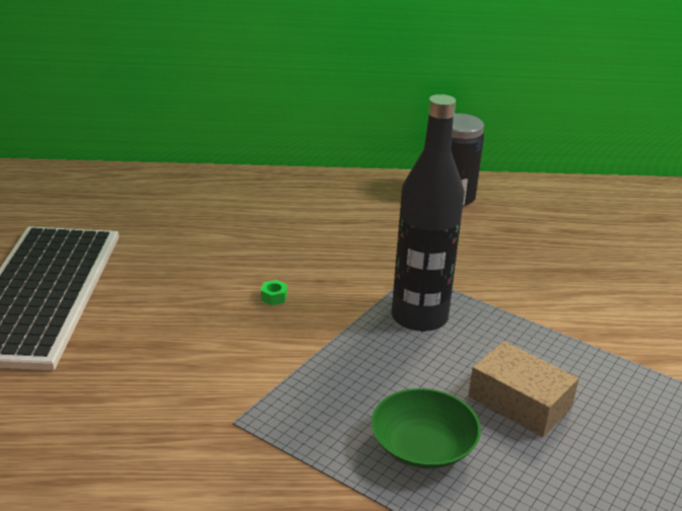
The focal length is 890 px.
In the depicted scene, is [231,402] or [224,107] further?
[224,107]

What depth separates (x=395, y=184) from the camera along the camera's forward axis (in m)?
1.480

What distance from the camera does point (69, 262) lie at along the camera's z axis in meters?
1.210

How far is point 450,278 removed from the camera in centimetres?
110.5

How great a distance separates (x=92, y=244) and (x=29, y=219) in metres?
0.147

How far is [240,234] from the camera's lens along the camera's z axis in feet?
4.334

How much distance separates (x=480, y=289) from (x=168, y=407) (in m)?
0.462

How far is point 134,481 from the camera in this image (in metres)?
0.904

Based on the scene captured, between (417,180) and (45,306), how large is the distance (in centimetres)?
49.3

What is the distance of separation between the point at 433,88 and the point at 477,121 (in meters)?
0.118

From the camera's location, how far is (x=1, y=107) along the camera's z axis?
1.459 metres

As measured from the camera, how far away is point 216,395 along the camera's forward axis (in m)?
1.017

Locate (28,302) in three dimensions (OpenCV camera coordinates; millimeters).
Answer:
(-394, 60, 1133)

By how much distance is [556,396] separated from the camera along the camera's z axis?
3.161 ft

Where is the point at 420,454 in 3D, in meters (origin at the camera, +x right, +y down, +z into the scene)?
(0.085, 0.212, 0.939)

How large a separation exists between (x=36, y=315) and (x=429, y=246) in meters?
0.493

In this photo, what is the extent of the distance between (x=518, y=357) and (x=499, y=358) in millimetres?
22

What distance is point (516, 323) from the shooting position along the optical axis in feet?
3.781

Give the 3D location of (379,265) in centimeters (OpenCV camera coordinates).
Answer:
(5.5, 1.4, 126.5)
